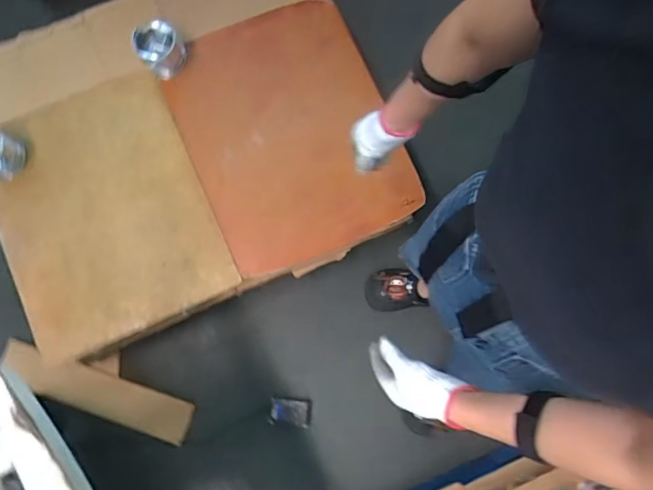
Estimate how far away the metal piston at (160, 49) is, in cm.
132.4
